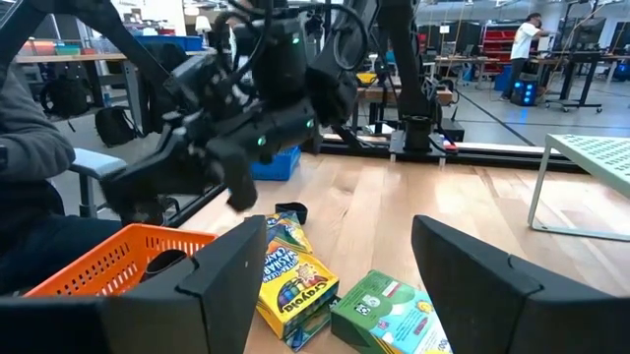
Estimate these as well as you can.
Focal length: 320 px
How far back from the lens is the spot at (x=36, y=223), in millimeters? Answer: 777 mm.
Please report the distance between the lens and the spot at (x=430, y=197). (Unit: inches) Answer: 21.9 in.
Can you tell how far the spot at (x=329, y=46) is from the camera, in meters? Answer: 0.281 m.
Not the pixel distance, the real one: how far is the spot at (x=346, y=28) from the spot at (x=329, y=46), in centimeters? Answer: 2.8 cm.
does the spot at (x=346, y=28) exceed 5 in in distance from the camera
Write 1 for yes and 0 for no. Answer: 1
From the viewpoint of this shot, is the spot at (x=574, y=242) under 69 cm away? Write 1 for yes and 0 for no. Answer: 1
